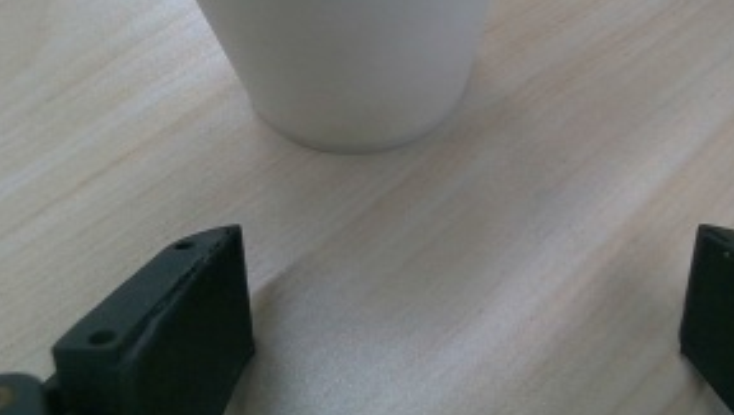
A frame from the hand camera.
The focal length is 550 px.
Calculate the distance from the loose cup located at (337, 24) to the spot at pixel (57, 395). -> 0.064 metres
Can you tell me which is farther away, the loose cup located at (337, 24) or the spot at pixel (36, 288)? -> the spot at pixel (36, 288)
Depth estimate for the spot at pixel (663, 398), please. -> 0.092 metres
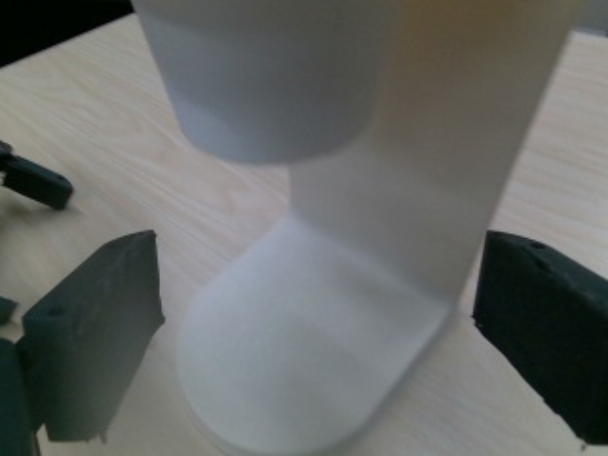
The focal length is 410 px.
Calculate the distance from the lowest cup located at (268, 76) to the spot at pixel (266, 263). -> 0.139 metres
Can you tell me which is farther away, the lowest cup located at (268, 76) or the spot at pixel (266, 263)? -> the spot at pixel (266, 263)
Depth estimate for the spot at pixel (259, 27), please. -> 0.079 metres
